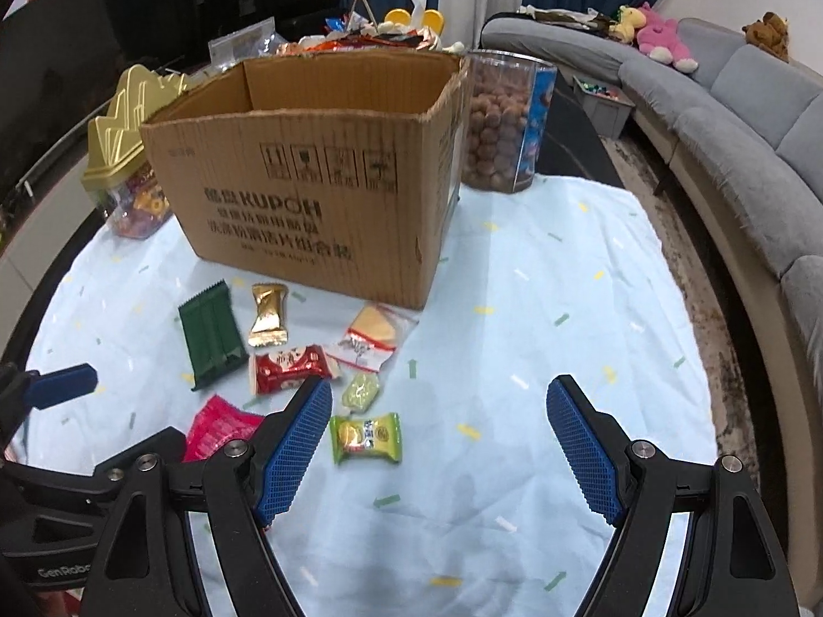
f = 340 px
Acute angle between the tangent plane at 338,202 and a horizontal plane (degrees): 89
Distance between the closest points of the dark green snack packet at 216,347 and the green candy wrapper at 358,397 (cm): 7.5
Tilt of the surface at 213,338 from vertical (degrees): 87
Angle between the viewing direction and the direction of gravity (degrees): 35
